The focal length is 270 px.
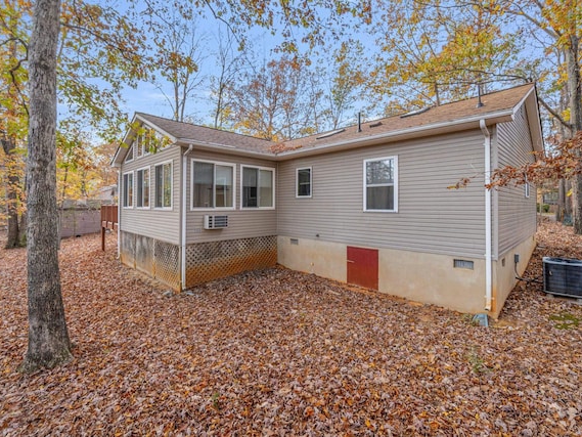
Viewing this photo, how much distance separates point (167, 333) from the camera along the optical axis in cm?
518

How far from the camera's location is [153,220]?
28.9ft

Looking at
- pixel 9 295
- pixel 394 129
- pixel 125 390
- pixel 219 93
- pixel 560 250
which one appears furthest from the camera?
pixel 219 93

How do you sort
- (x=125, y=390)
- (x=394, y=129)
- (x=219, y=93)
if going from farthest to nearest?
(x=219, y=93) > (x=394, y=129) > (x=125, y=390)

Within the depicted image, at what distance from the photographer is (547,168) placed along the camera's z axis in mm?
3752

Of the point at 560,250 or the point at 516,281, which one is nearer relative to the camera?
the point at 516,281

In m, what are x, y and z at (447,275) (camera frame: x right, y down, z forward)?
(3.32, 1.21, 5.70)

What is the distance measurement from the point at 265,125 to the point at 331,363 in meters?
16.4

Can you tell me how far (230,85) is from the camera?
56.4 ft

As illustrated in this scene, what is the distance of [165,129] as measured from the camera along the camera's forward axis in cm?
765

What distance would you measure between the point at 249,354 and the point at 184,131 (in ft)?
22.0

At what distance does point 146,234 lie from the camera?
927 cm

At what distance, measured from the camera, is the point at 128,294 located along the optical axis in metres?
7.54

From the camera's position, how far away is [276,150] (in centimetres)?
893

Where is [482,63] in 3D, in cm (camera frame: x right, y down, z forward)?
(836, -674, 1170)

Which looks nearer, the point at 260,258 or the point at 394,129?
the point at 394,129

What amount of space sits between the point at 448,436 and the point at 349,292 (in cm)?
441

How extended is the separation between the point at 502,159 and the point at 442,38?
35.5 ft

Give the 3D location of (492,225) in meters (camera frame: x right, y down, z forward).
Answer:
(3.86, 0.14, 5.12)

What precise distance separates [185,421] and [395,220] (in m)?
5.55

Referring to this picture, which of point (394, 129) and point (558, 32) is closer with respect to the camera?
point (394, 129)

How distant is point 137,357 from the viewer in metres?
4.34

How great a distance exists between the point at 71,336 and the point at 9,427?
2.29 meters
